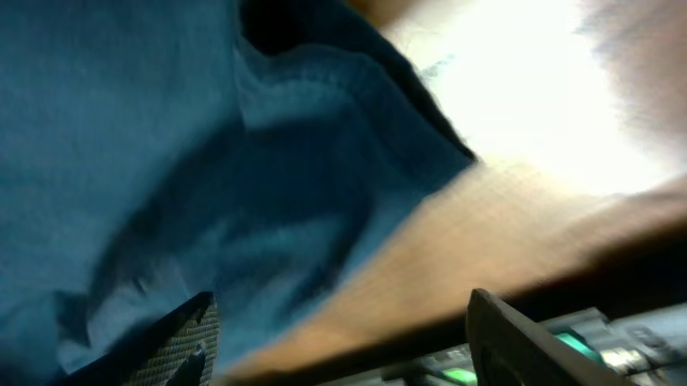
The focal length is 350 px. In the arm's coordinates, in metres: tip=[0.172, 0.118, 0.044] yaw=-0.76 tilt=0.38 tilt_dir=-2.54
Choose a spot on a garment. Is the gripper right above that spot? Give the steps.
Garment: pixel (230, 144)
Where the gripper would land: (353, 174)
Error right in the picture ≈ -0.045 m
Error up in the picture ≈ 0.014 m
Picture right, in the arm's axes = (cos(yaw), sin(yaw)) = (cos(-0.76), sin(-0.76)) = (0.725, -0.689)
Picture up, in the arm's axes = (-sin(yaw), cos(yaw)) = (0.689, 0.725)
Move = error right × picture right + error up × picture up = -0.045 × (0.725, -0.689) + 0.014 × (0.689, 0.725) = (-0.023, 0.041) m
New position = tip + move = (0.172, 0.118) + (-0.023, 0.041) = (0.149, 0.159) m
Length of the move = √((-0.023)² + 0.041²) = 0.047 m
Lined up (within 0.02 m)? 0.047 ≥ 0.02, so no
